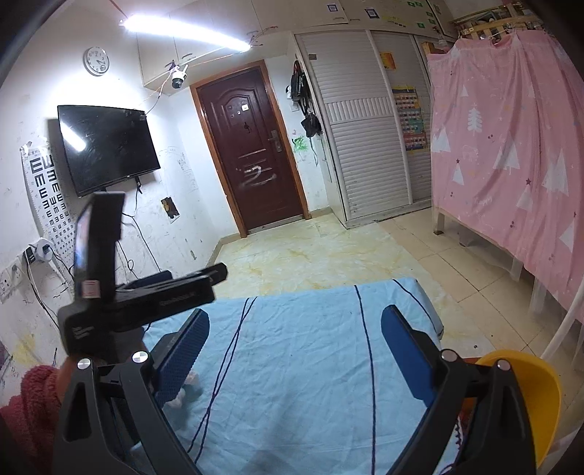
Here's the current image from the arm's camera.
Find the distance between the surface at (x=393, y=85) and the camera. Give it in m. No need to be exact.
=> Approx. 1.6 metres
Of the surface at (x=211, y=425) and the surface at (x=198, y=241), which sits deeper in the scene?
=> The surface at (x=198, y=241)
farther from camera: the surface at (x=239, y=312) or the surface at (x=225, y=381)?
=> The surface at (x=239, y=312)
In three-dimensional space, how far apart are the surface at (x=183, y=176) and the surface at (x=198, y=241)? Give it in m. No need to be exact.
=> Approx. 0.7 metres
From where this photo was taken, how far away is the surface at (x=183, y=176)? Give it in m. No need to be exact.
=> Approx. 2.1 metres
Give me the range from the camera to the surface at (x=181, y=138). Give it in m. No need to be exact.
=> Approx. 2.1 metres
